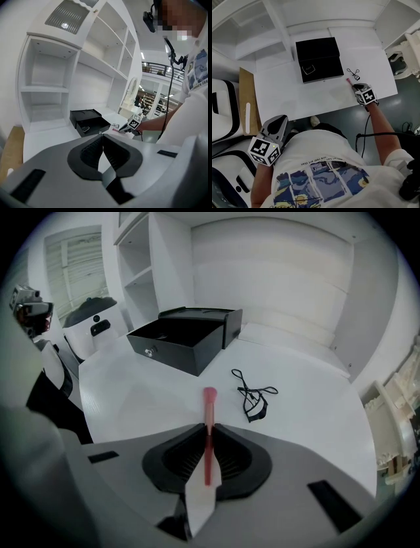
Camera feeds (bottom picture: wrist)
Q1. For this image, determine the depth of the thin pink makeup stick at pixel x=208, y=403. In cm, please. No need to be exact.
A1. 13 cm.

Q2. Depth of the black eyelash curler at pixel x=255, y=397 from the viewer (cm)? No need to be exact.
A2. 14 cm.

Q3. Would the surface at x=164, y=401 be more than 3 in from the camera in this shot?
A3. Yes.

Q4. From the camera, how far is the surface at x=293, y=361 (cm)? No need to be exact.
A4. 20 cm.

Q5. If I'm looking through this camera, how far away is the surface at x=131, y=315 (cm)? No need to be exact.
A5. 40 cm.

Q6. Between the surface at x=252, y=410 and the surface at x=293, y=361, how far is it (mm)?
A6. 189 mm.

